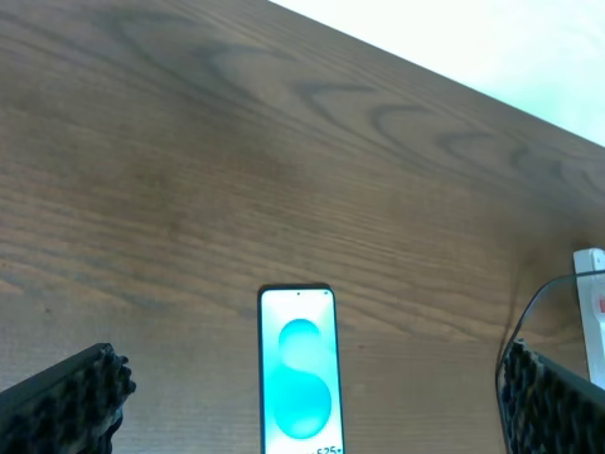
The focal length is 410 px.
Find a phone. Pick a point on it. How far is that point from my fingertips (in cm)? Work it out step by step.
Where the fingertips would meet: pixel (315, 372), depth ≈ 9.5 cm
Phone: pixel (298, 334), depth ≈ 36.9 cm
Ahead = object depth - fingertip depth = 36.9 - 9.5 = 27.4 cm
Right of the fingertips ≈ -1.9 cm
Down from the fingertips ≈ 6.3 cm
Straight-line distance = √(ahead² + right² + down²) = √(27.4² + (-1.9)² + 6.3²) = 28.2 cm
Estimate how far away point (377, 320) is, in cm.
42.0
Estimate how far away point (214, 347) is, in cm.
34.3
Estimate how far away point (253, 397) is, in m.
0.35
